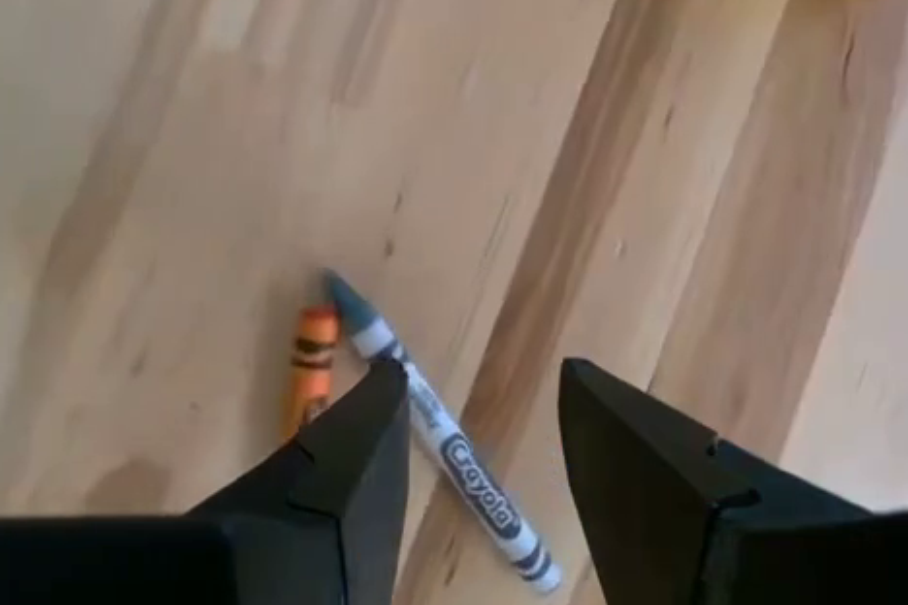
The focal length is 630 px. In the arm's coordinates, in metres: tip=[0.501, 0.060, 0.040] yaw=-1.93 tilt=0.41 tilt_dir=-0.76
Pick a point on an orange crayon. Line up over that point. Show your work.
Orange crayon: pixel (311, 359)
Going straight down, the gripper lands at: (450, 358)
Gap right in the image: about -0.032 m
Gap up in the image: about 0.002 m
Image right, in the arm's axes = (cos(yaw), sin(yaw)) = (cos(-1.93), sin(-1.93)) = (-0.352, -0.936)
Image up, in the arm's axes = (-sin(yaw), cos(yaw)) = (0.936, -0.352)
Move = gap right * image right + gap up * image up = -0.032 * (-0.352, -0.936) + 0.002 * (0.936, -0.352) = (0.013, 0.029) m
Target = tip + move = (0.501, 0.060) + (0.013, 0.029) = (0.514, 0.089) m
Length of the move = sqrt(0.013^2 + 0.029^2) = 0.032 m
Lined up before the move (within 0.02 m)? 0.032 >= 0.02, so no
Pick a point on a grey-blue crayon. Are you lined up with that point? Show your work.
Grey-blue crayon: pixel (439, 437)
Going straight down, the gripper lands at: (450, 358)
Gap right in the image: about -0.004 m
Gap up in the image: about -0.016 m
Image right, in the arm's axes = (cos(yaw), sin(yaw)) = (cos(-1.93), sin(-1.93)) = (-0.352, -0.936)
Image up, in the arm's axes = (-sin(yaw), cos(yaw)) = (0.936, -0.352)
Move = gap right * image right + gap up * image up = -0.004 * (-0.352, -0.936) + (-0.016) * (0.936, -0.352) = (-0.014, 0.009) m
Target = tip + move = (0.501, 0.060) + (-0.014, 0.009) = (0.487, 0.069) m
Length of the move = sqrt((-0.014)^2 + 0.009^2) = 0.017 m
Lined up (within 0.02 m)? 0.017 < 0.02, so yes
